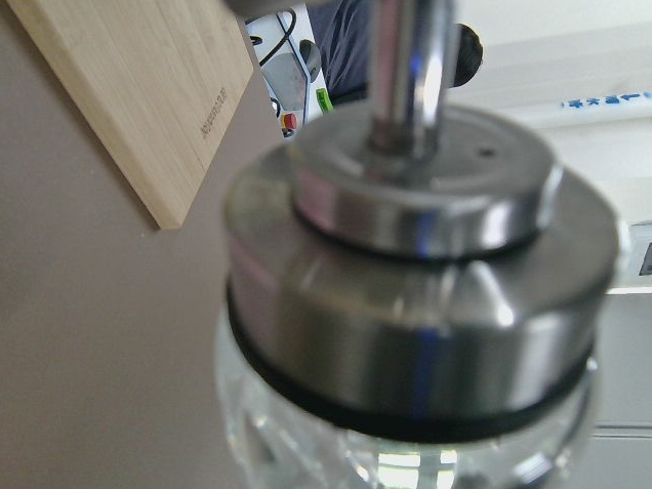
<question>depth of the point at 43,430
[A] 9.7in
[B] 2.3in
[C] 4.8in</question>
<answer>A</answer>
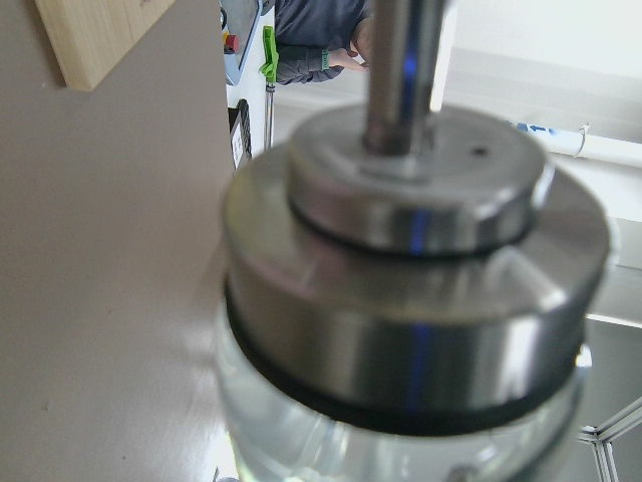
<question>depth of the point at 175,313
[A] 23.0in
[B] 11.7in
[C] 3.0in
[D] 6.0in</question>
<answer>A</answer>
